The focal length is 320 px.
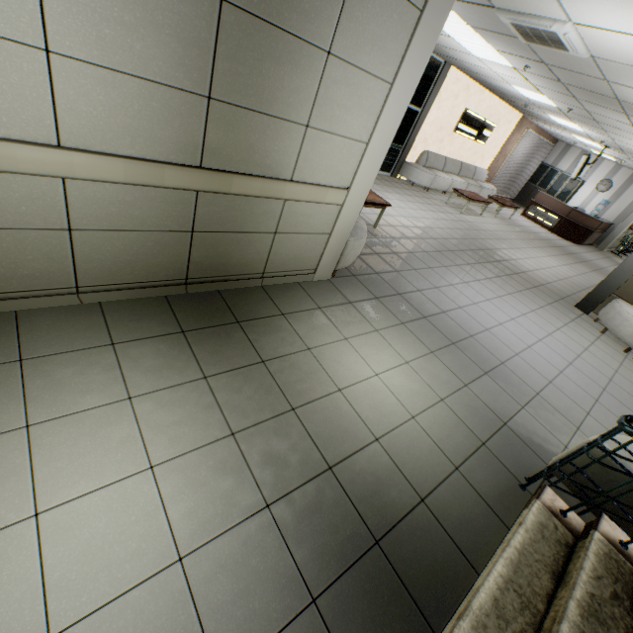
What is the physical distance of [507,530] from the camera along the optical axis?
2301 millimetres

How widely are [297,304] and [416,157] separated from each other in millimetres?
9997

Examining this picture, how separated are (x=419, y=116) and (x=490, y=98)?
343 centimetres

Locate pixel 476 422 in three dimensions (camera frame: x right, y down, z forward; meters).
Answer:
(1.54, 1.02, 3.05)

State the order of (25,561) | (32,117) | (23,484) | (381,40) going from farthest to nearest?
1. (381,40)
2. (32,117)
3. (23,484)
4. (25,561)

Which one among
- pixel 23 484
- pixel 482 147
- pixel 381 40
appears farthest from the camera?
pixel 482 147

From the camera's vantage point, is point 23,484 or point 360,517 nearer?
point 23,484

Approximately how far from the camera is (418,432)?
107 inches

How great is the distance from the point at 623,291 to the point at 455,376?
18.3 feet

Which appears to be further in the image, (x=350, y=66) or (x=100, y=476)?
(x=350, y=66)

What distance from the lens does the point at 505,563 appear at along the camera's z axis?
1.93 m

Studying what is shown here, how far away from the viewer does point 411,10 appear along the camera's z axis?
7.93 feet

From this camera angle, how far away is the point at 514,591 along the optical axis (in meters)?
1.82

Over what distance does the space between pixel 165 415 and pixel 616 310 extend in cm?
789

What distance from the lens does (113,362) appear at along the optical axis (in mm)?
2219

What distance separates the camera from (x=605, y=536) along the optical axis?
2.12 metres

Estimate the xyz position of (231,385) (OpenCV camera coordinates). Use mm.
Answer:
(-646, 525, 2416)

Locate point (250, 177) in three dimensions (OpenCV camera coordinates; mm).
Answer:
(-528, -1116, 2541)

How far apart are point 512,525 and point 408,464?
0.86 metres

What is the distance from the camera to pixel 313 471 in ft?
6.98

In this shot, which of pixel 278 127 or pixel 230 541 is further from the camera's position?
pixel 278 127

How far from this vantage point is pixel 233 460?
2004mm

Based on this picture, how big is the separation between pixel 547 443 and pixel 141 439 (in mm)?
3650
